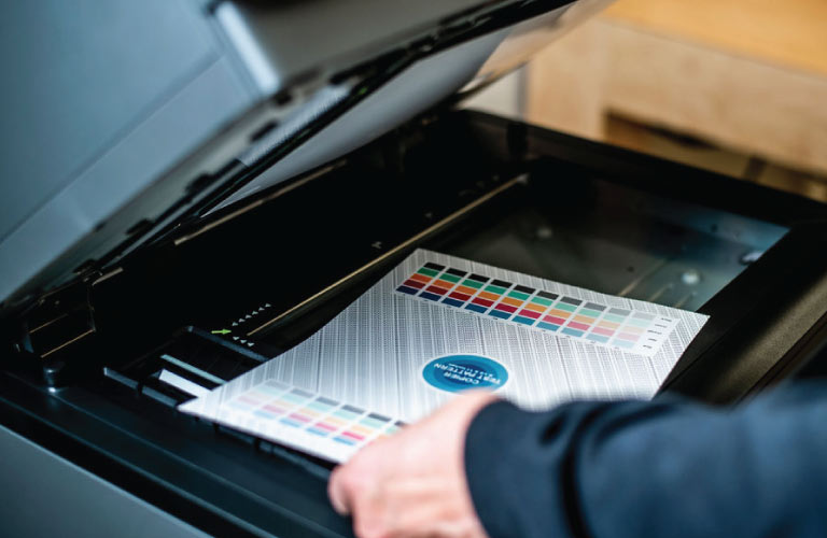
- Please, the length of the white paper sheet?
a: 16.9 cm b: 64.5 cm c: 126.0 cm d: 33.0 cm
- d
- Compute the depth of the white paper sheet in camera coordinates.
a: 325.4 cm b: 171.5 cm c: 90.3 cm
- c
